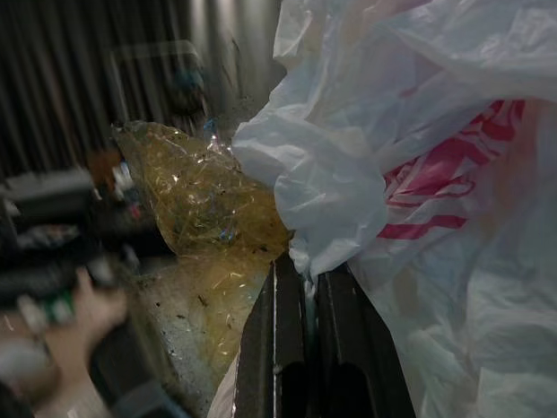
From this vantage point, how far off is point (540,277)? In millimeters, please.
About 103 millimeters.
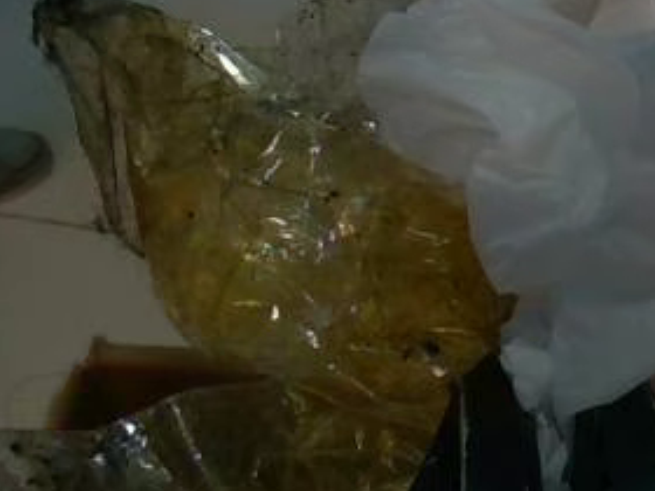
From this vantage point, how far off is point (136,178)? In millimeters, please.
About 123 millimeters.
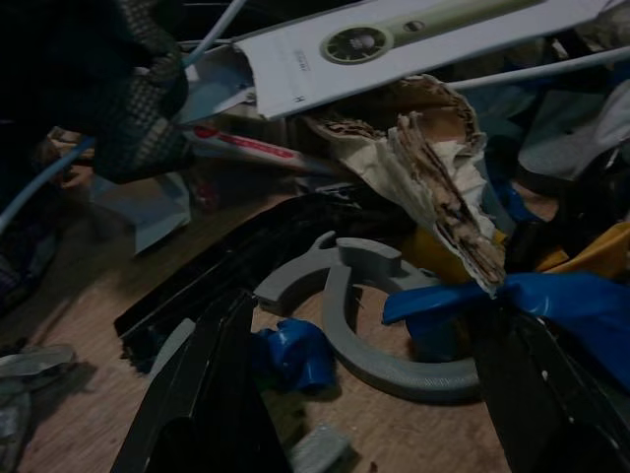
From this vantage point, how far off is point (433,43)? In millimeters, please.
About 147 millimeters.
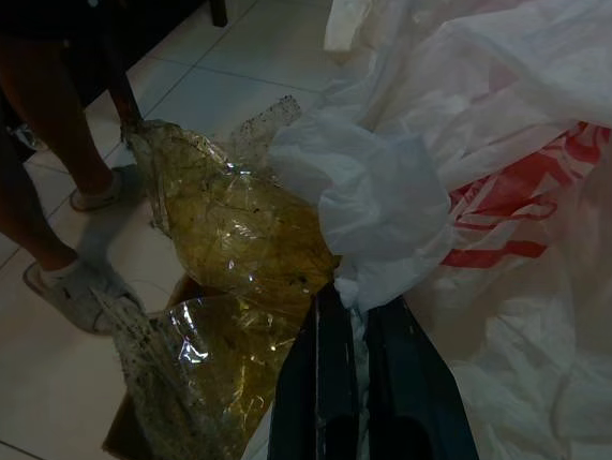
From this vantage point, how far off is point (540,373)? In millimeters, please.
About 109 millimeters.
